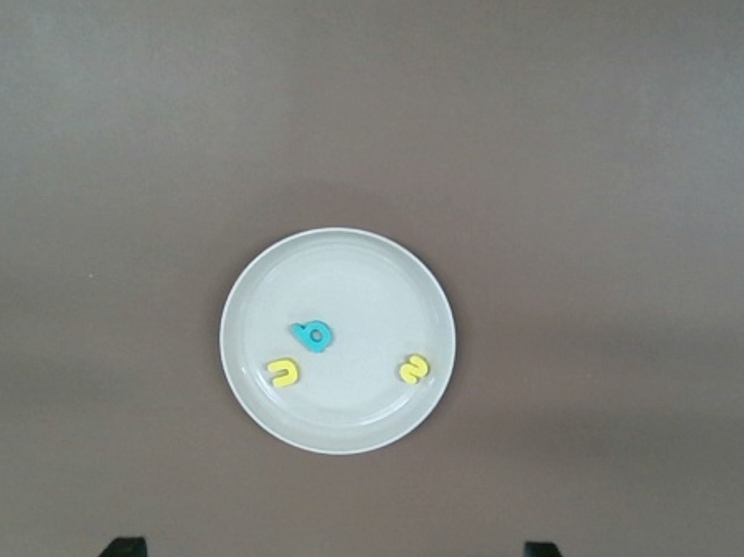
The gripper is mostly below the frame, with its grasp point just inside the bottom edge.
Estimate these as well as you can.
Relative to the jaws, the side-to-side position of the plate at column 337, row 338 is 2.6 centimetres to the left.
To be level with the plate, the gripper must still advance 39.8 centimetres.
From the hand camera's perspective, the plate is offset from the gripper centerline by 0.1 centimetres up.
